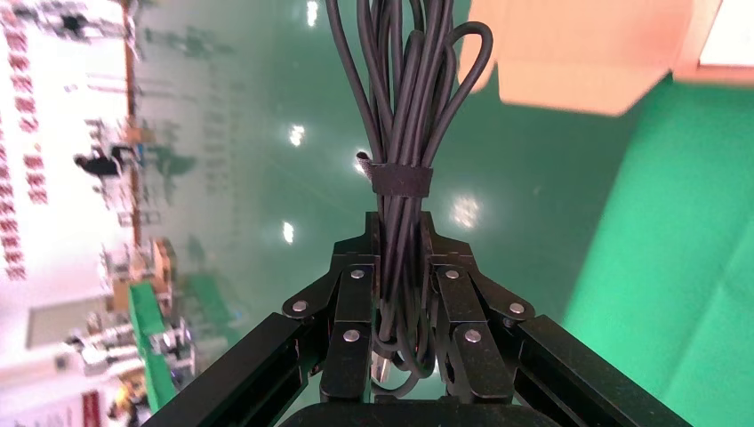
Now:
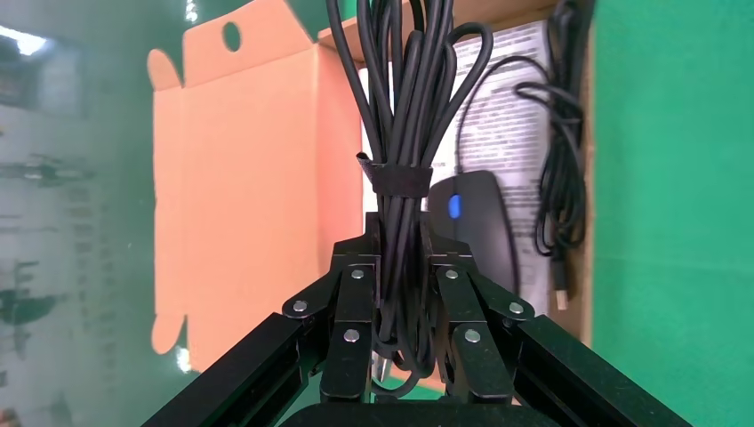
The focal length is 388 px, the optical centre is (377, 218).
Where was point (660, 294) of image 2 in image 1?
out of view
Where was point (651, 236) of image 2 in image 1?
out of view
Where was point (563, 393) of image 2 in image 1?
on the gripper
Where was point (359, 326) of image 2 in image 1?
on the gripper
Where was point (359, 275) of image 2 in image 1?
on the gripper
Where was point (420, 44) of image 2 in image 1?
moved
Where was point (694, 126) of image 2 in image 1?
out of view
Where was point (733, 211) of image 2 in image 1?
out of view
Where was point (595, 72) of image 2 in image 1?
out of view
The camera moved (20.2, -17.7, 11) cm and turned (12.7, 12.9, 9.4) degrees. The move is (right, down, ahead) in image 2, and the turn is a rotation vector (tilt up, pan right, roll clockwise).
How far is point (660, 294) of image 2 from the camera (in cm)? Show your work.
Same point in image 1: out of view, so can't triangulate
Depth: about 18.9 cm
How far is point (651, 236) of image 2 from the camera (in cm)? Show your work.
Same point in image 1: out of view, so can't triangulate
Depth: about 19.0 cm
